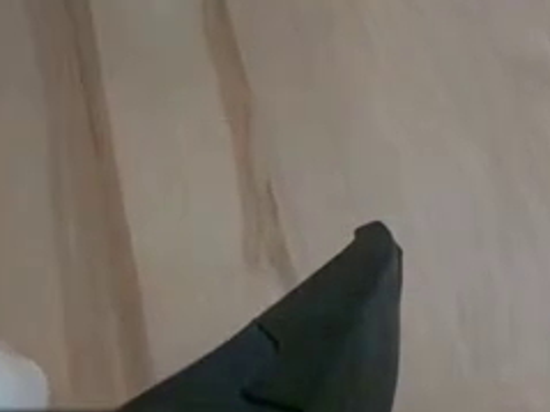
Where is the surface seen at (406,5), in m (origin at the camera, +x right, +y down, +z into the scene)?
(0.049, -0.075, 0.274)

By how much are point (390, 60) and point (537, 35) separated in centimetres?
5.7

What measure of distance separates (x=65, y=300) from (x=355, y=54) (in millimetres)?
125

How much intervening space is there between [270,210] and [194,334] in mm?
45

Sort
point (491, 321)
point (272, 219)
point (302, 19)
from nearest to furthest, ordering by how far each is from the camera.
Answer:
point (491, 321) < point (272, 219) < point (302, 19)

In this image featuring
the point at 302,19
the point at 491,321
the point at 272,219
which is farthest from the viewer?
the point at 302,19

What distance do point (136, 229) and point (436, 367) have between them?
0.350ft

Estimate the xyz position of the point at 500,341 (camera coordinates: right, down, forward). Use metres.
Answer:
(0.072, 0.044, 0.234)

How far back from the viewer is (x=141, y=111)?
0.900ft

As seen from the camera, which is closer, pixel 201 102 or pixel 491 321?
pixel 491 321

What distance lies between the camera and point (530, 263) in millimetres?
240

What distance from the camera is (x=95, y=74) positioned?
0.28 metres

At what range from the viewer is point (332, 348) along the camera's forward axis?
7.1cm

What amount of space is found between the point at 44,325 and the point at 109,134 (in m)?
0.06

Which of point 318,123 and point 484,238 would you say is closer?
point 484,238

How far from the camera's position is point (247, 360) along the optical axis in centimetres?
7.0

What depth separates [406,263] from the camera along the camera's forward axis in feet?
0.81

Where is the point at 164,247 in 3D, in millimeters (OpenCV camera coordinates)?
(-34, 13, 259)

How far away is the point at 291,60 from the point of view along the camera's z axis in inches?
10.74

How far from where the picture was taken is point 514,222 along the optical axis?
244mm

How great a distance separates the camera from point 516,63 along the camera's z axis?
10.28 inches

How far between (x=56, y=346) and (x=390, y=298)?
18.4cm
